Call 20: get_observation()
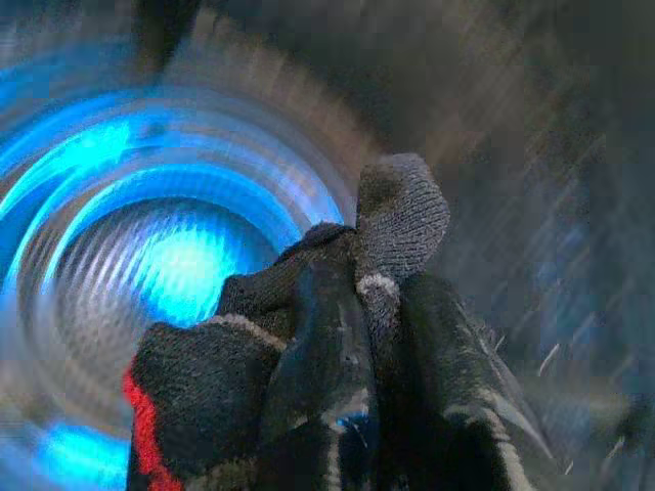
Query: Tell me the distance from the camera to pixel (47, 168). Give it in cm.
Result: 47.0
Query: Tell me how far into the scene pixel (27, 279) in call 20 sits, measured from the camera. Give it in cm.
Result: 47.4
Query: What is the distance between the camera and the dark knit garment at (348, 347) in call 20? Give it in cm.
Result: 6.1
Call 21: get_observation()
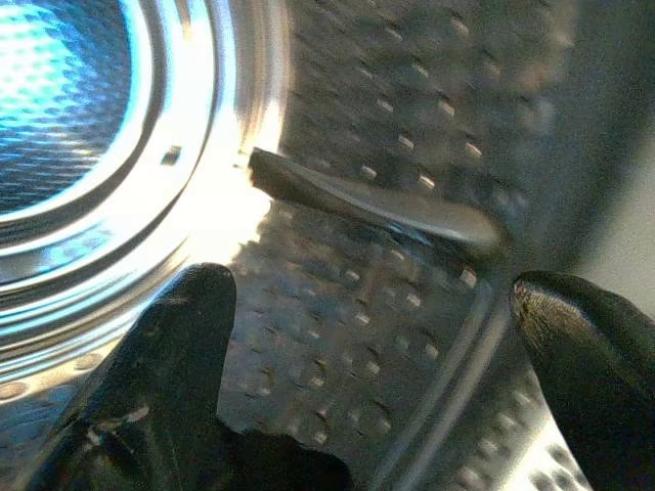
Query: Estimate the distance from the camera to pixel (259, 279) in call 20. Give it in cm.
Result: 10.4
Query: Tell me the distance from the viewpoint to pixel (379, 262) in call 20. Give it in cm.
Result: 8.4
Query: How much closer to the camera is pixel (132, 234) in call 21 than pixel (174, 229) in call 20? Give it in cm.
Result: 10.6
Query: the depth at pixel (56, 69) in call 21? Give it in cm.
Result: 41.4
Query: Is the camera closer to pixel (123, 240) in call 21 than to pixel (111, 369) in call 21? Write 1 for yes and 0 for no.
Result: 0
